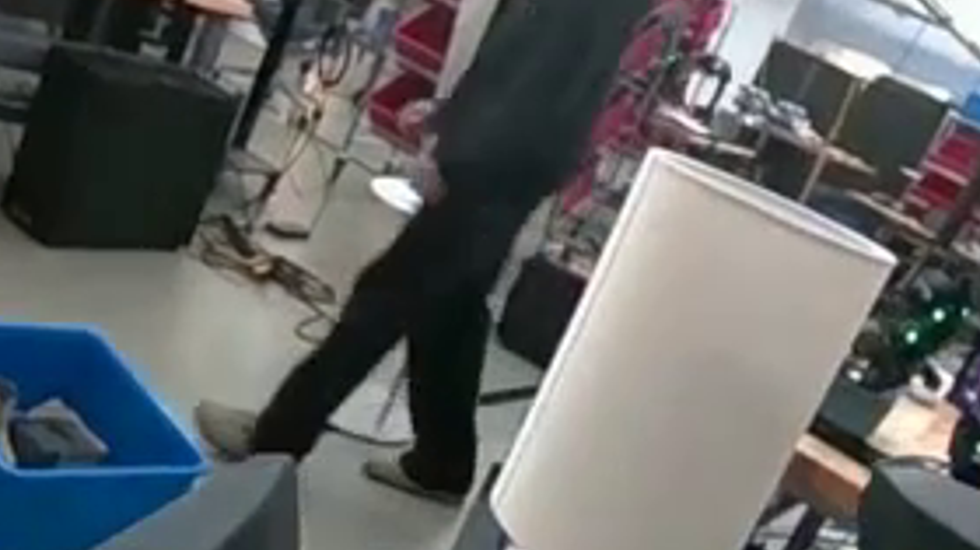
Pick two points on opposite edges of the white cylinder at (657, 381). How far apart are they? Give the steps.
Actual size ≈ 14.3 cm
Opposite edges: (568, 337), (794, 449)
Size in pixels = sqrt((794 - 568)^2 + (449 - 337)^2) = 252 px
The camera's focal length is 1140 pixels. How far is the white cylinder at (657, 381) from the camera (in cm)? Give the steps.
Distance from the camera = focal length * actual size / size in pixels = 1140 * 14.3 / 252 = 64.7 cm
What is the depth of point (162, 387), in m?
2.983
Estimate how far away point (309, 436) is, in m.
2.843
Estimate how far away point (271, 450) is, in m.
2.878
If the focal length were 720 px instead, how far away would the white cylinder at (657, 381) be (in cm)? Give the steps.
Distance from the camera = focal length * actual size / size in pixels = 720 * 14.3 / 252 = 40.9 cm
